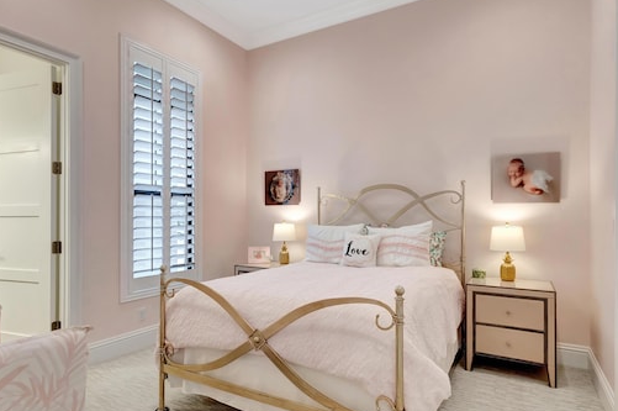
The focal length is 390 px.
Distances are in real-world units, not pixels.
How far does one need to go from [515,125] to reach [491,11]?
112 centimetres

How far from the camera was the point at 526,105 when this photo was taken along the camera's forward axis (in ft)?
11.3

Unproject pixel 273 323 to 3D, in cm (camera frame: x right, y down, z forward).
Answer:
(-19, 65, 210)

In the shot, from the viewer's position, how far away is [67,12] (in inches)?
123

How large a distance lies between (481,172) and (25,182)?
4109 millimetres

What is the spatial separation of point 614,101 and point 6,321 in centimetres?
491

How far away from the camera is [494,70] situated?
3608 millimetres

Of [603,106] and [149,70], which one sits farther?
[149,70]

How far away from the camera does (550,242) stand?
3.33 metres

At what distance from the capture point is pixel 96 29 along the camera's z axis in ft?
10.9

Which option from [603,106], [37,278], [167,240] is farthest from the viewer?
[167,240]

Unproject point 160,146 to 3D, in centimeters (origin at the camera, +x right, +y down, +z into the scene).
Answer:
(-149, -60, 389)

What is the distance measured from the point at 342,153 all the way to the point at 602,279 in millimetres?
2647

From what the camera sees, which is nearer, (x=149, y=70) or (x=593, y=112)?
(x=593, y=112)

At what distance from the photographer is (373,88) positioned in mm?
4246

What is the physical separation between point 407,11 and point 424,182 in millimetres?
1813

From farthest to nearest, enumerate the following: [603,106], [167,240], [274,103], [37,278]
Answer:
[274,103], [167,240], [37,278], [603,106]

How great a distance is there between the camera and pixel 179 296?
2511mm

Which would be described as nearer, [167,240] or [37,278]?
[37,278]

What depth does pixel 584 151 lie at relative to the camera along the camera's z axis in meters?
3.22

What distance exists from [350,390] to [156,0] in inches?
155

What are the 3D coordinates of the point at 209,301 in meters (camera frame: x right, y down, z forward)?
(-0.62, 0.60, 2.38)

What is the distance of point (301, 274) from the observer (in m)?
3.06
